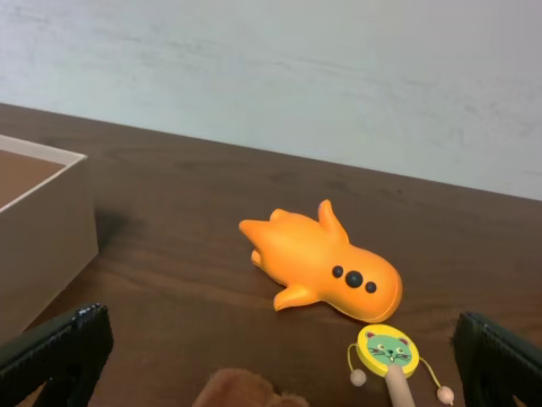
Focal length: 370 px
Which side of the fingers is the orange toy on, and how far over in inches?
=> Right by 1.7 inches
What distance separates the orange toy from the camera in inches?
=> 11.9 inches
